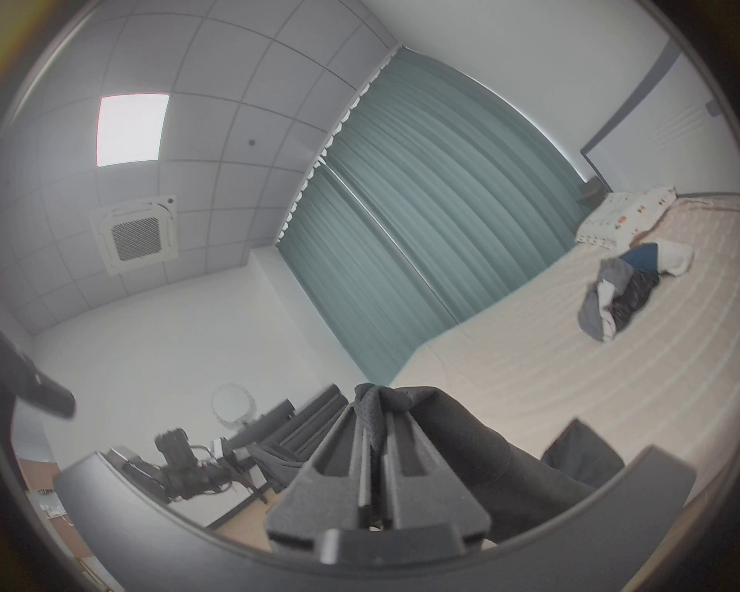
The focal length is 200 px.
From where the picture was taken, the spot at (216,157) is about five feet away.
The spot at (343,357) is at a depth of nine feet.
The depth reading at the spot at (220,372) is seven feet.
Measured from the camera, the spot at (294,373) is nine feet away.
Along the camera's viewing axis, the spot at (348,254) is eight feet out.
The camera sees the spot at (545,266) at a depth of four feet.
